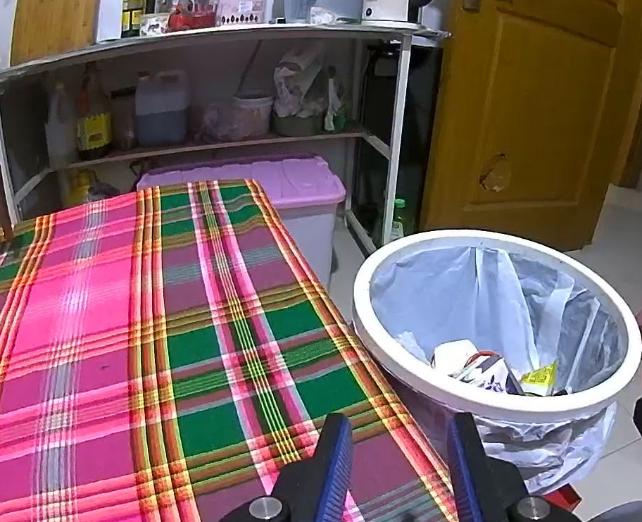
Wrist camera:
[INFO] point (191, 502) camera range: 0.19 m
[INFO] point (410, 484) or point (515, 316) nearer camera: Point (410, 484)
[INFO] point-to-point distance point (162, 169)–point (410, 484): 1.22 m
